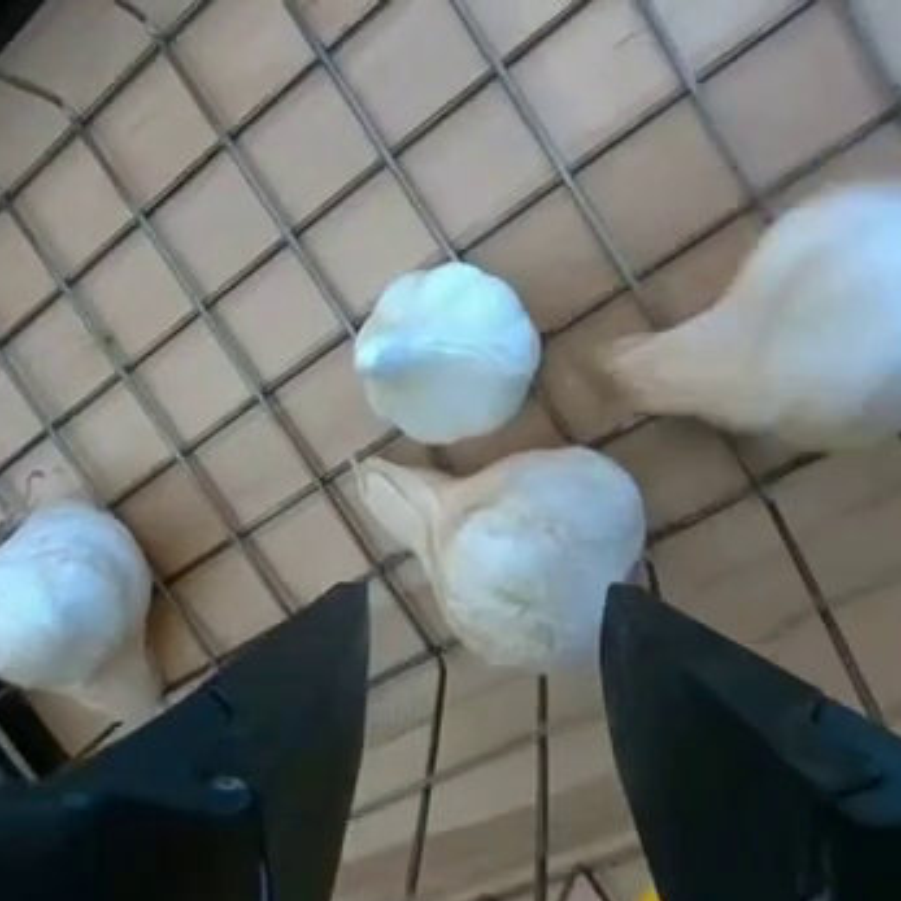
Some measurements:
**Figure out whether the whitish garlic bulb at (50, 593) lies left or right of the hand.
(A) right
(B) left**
B

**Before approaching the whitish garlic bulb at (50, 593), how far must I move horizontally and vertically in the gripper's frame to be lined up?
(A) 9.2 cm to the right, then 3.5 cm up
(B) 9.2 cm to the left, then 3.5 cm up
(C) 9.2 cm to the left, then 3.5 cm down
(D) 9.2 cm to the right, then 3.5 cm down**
C

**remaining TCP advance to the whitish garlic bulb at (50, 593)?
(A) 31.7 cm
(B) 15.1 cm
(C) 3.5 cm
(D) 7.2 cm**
D

